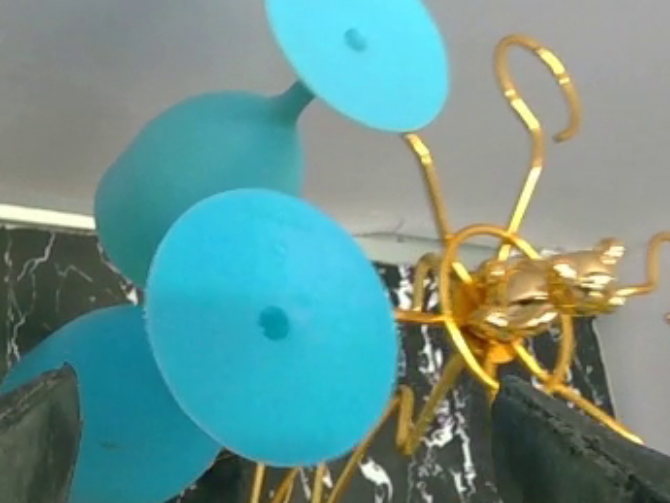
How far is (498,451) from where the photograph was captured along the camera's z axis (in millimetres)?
141

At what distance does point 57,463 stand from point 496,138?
48.3 centimetres

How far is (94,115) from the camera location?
0.441m

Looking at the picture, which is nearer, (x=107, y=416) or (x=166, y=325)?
(x=166, y=325)

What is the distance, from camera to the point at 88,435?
0.244 meters

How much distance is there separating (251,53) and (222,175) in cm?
13.4

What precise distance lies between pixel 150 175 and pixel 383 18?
119 mm

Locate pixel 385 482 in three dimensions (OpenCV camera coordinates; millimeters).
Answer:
(39, 177, 577)

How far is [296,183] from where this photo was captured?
1.091ft

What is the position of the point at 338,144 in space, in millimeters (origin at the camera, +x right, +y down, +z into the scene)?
(2, -73, 532)

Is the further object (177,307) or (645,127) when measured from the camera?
(645,127)

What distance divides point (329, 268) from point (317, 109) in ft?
0.942

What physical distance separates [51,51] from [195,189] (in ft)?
0.451

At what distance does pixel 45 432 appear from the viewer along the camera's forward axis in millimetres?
124

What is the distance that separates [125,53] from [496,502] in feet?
1.521

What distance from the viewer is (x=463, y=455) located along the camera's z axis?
0.633 metres

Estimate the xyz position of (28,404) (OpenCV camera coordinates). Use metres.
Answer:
(-0.049, 0.025, 0.118)

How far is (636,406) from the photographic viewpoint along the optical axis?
0.798m

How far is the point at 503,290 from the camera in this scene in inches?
10.61

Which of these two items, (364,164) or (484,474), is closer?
(364,164)

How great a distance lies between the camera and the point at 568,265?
0.252 meters

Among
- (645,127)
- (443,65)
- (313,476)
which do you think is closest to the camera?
(443,65)

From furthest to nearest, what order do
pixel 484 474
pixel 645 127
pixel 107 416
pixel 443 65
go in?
pixel 484 474 → pixel 645 127 → pixel 443 65 → pixel 107 416
